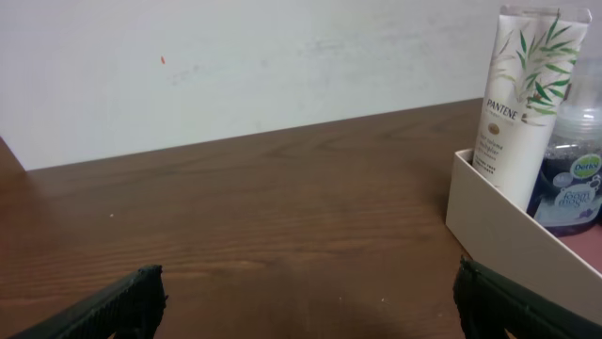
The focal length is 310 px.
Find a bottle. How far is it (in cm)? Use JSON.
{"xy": [565, 202], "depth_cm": 27.4}
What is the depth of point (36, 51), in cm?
52.0
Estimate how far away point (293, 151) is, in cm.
53.6
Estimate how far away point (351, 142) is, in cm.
53.3
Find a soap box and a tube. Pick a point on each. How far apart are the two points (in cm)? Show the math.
Soap box: pixel (506, 241), depth ≈ 23.1 cm
Tube: pixel (540, 36), depth ≈ 19.9 cm
Offset across the image ≈ 14.2 cm
Depth offset = 23.1 - 19.9 = 3.2 cm
Straight-line distance = √(offset across the image² + depth offset²) = √(14.2² + 3.2²) = 14.6 cm
